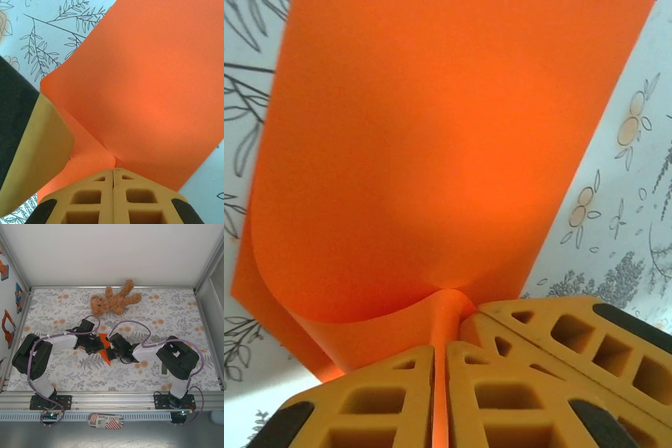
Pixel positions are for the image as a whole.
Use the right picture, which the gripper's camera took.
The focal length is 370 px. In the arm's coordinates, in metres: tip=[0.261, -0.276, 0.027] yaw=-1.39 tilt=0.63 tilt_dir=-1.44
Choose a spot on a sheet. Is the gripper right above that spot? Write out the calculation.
Sheet: pixel (436, 169)
Going straight down, the gripper lands at: (417, 336)
Gap right in the image ≈ 0.012 m
Gap up in the image ≈ 0.045 m
Image right, in the arm's axes = (cos(yaw), sin(yaw)) = (cos(-1.39), sin(-1.39)) = (0.180, -0.984)
Image up, in the arm's axes = (-sin(yaw), cos(yaw)) = (0.984, 0.180)
Move = gap right × image right + gap up × image up = 0.012 × (0.180, -0.984) + 0.045 × (0.984, 0.180) = (0.046, -0.004) m
Goal = tip + move = (0.261, -0.276) + (0.046, -0.004) = (0.307, -0.280) m
Distance to move = √(0.046² + (-0.004)²) = 0.046 m
Lined up (within 0.02 m)? 0.046 ≥ 0.02, so no
